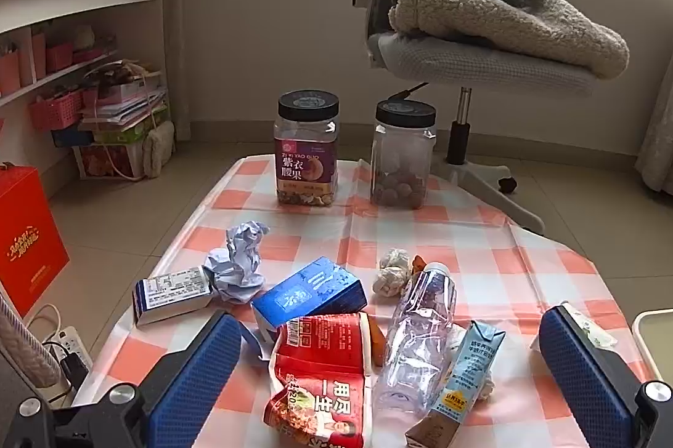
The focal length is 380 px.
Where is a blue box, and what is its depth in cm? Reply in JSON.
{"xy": [321, 287], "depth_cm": 38.6}
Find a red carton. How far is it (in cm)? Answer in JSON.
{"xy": [321, 356], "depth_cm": 31.3}
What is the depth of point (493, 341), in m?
0.29
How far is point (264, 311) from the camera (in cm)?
35.5
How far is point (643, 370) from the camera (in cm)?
34.7
